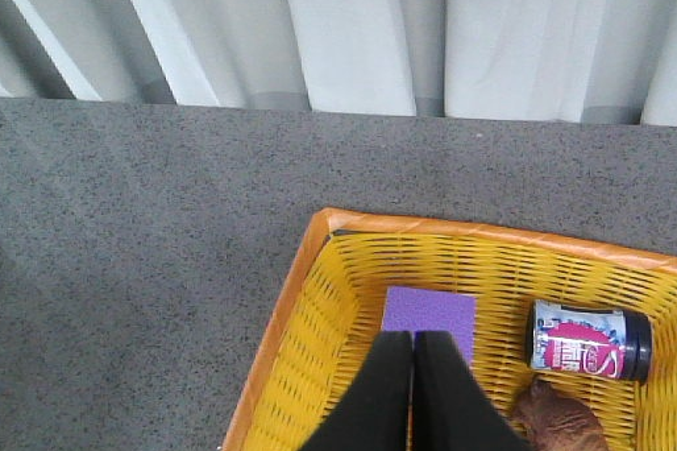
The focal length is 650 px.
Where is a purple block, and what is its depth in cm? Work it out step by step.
Pixel: (414, 309)
Opposite edges: (383, 316), (473, 330)
Apparent span = sqrt((473 - 383)^2 + (330 - 316)^2) = 91 px
Physical span ≈ 5.9 cm
Depth = focal length * physical span / apparent span = 650 * 5.9 / 91 = 42.1 cm
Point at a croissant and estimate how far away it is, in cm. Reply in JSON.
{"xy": [564, 430], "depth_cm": 41.1}
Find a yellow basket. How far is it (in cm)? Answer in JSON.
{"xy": [667, 426], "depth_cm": 41.6}
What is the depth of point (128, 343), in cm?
49.7
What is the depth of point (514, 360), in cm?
46.9
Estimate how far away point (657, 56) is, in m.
0.560
